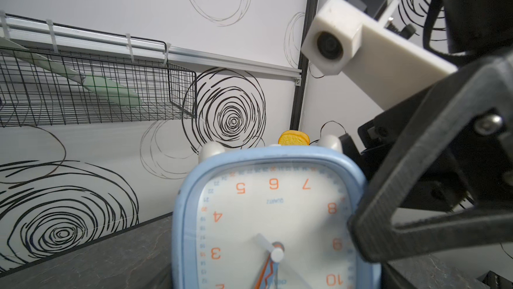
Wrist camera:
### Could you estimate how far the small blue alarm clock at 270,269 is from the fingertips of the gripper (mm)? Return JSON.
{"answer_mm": 12}

